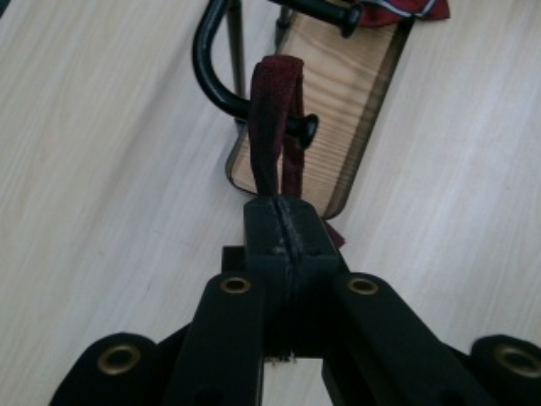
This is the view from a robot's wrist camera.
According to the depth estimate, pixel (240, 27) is 17.3cm from the camera.
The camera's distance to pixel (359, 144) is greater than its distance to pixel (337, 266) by 23.1cm.
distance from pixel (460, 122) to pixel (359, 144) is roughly 9.3cm
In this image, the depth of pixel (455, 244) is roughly 31.3cm.
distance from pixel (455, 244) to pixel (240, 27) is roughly 24.7cm
